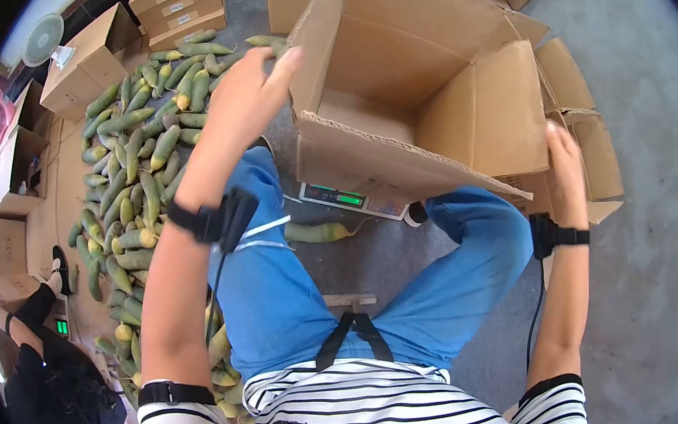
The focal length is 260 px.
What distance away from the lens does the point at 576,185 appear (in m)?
0.23

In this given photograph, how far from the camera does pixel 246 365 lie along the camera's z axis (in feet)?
1.18

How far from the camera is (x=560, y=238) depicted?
10.24 inches

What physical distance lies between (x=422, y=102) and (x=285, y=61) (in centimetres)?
54.8

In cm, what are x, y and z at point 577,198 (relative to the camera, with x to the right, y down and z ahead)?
(31.3, -2.5, 23.1)

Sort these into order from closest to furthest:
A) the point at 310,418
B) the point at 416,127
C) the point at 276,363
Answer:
the point at 310,418 < the point at 276,363 < the point at 416,127

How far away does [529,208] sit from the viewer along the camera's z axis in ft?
2.22

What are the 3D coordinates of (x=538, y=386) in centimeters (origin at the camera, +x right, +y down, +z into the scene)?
(24.8, 21.4, 19.1)

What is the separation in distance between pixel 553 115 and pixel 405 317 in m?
0.61

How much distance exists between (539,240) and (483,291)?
0.14 metres

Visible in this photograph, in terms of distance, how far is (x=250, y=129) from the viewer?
20.4 cm

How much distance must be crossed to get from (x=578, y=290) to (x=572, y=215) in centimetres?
10.2

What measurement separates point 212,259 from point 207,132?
15.8 centimetres

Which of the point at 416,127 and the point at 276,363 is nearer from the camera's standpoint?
the point at 276,363

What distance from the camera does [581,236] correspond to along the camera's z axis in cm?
22.7

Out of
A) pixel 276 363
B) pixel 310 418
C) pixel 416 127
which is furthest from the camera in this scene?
pixel 416 127

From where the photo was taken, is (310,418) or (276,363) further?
(276,363)

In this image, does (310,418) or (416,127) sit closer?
(310,418)

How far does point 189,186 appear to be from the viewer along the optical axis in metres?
0.19

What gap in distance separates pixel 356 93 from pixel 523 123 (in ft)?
1.52

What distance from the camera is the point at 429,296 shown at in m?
0.42

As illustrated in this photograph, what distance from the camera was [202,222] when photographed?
20.3cm

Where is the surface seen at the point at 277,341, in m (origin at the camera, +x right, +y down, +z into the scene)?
(-0.096, 0.194, 0.349)
